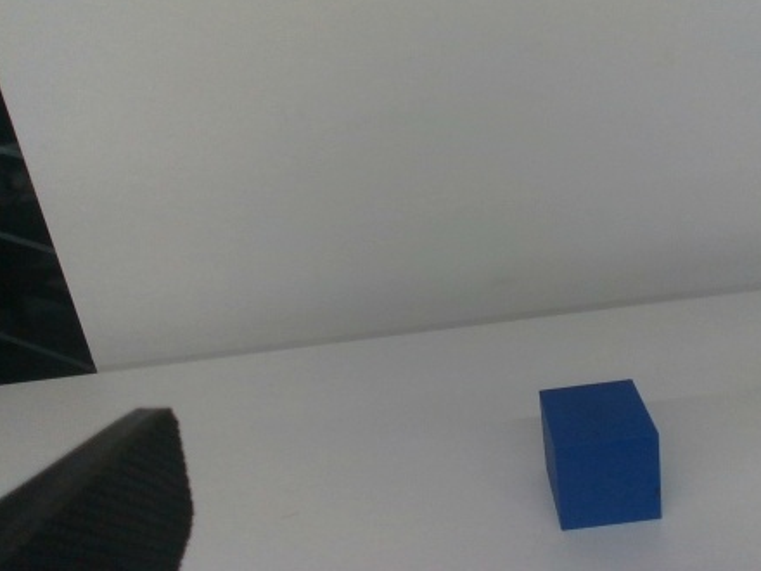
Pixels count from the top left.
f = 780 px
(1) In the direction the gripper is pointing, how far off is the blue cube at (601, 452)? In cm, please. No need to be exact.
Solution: The blue cube at (601, 452): 21 centimetres.
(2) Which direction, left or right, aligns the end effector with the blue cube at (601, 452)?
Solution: right
